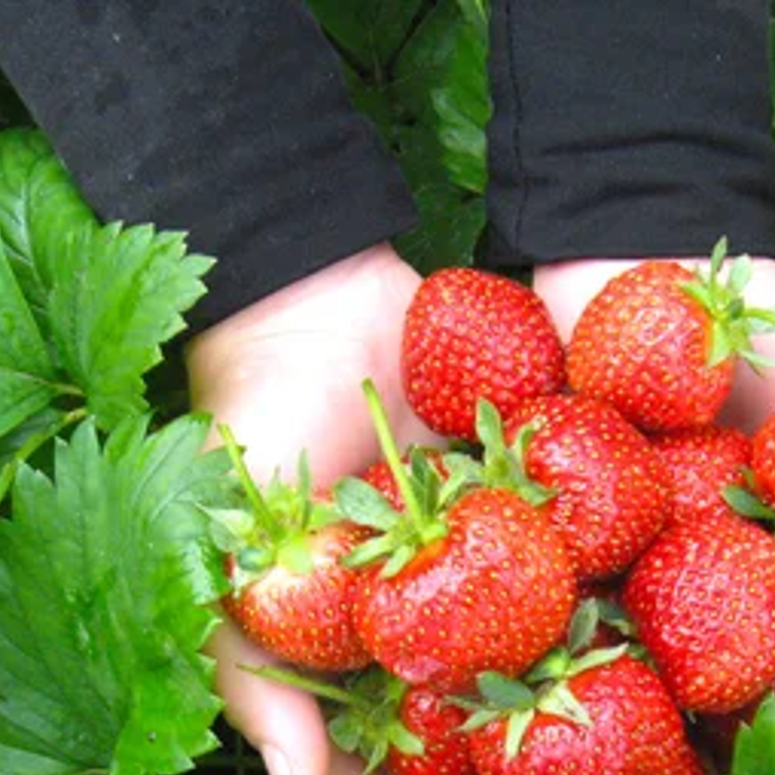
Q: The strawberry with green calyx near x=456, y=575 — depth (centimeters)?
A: 55.0
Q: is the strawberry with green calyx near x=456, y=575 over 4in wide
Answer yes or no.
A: no
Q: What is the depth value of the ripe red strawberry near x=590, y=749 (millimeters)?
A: 569
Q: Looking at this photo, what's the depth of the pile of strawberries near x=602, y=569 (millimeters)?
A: 602
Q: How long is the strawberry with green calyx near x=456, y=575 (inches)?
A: 2.9
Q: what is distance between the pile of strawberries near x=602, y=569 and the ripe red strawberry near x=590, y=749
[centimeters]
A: 5.5
